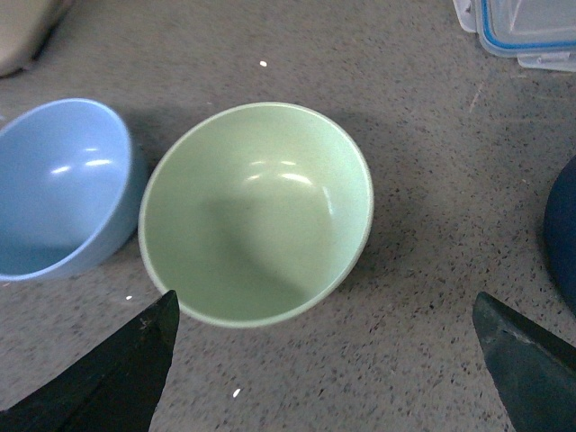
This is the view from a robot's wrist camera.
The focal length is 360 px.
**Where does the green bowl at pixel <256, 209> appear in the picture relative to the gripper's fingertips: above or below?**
above

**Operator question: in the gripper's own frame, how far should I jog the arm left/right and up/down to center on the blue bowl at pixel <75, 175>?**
7.4 inches left and 1.8 inches down

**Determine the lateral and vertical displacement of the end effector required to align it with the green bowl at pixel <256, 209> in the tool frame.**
1.2 inches left and 2.1 inches down

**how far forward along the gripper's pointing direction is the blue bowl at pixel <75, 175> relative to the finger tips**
about 7.9 inches

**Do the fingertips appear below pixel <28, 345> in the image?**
no

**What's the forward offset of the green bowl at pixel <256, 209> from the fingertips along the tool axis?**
about 6.0 inches

